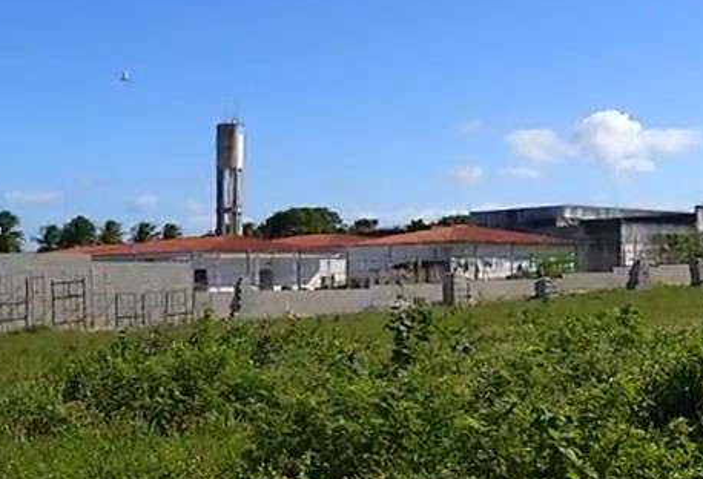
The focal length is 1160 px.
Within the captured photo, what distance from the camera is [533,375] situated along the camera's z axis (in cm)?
776

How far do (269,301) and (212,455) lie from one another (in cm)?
1900

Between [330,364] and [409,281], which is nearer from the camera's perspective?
[330,364]

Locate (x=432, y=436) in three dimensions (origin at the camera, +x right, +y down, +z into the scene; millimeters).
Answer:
(347, 848, 5010)

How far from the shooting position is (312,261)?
4136cm

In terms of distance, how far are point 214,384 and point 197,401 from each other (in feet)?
1.05

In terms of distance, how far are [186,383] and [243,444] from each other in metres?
1.93

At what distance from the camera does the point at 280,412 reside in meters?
5.92

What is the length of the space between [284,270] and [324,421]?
35.1 meters

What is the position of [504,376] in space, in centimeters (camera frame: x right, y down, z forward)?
(100, 90, 758)

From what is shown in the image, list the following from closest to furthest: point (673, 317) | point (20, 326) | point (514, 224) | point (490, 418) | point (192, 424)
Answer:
point (490, 418), point (192, 424), point (673, 317), point (20, 326), point (514, 224)

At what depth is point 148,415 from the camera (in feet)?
25.0

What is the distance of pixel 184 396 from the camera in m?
7.89

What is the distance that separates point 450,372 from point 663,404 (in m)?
2.50

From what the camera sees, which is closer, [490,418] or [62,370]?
[490,418]

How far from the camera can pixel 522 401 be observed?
625cm

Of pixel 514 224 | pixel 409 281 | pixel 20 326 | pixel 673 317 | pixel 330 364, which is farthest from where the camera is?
pixel 514 224

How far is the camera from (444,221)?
2248 inches

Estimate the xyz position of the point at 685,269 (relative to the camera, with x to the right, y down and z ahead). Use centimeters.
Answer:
(946, 85, 3271)

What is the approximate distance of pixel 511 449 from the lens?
4354mm

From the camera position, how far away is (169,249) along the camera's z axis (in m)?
39.8

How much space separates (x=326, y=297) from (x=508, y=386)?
1898 cm
